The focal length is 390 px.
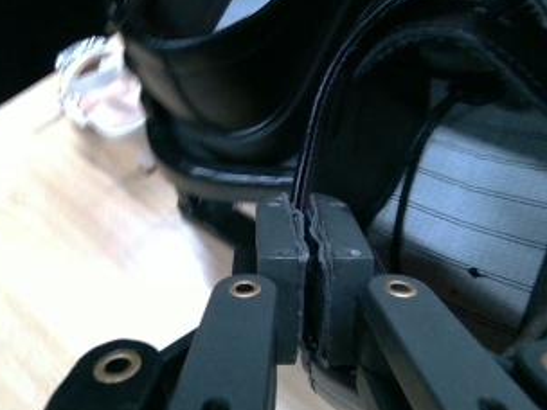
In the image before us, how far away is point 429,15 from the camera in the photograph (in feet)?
0.333

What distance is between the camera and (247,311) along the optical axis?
0.066m

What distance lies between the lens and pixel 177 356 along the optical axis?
6.4 cm

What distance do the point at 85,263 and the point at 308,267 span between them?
11.03 inches

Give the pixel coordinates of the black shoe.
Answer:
(470, 214)

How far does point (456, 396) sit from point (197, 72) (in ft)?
0.460

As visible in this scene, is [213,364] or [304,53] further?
[304,53]

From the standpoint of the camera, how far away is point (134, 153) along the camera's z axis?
1.263 ft

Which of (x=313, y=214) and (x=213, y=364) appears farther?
(x=313, y=214)

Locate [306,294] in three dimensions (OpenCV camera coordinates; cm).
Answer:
(0.8, 2.1, 9.1)

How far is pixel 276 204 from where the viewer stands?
0.112 m

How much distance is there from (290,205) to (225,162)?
0.111 metres

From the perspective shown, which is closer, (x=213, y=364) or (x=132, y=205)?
(x=213, y=364)

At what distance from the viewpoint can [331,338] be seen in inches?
3.28

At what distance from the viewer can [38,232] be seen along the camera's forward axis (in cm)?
33.6

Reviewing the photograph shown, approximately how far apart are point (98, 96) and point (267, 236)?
12.72 inches

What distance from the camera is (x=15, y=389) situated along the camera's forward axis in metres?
0.263

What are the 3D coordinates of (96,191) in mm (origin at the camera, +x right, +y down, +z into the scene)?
(-164, -13, 359)
